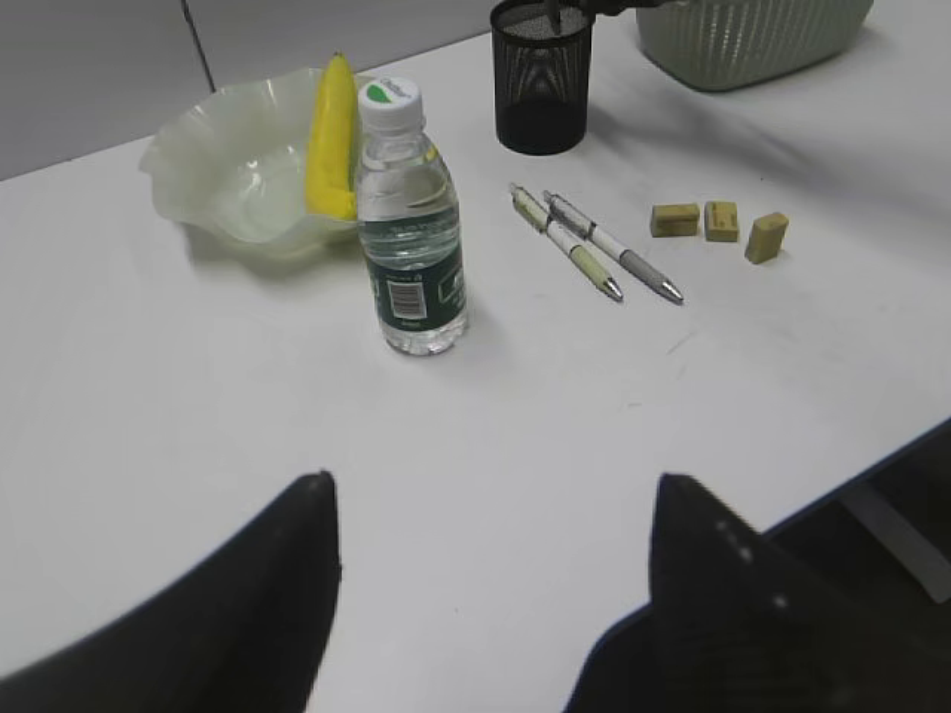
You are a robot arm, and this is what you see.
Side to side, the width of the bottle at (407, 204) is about 5.4 cm.
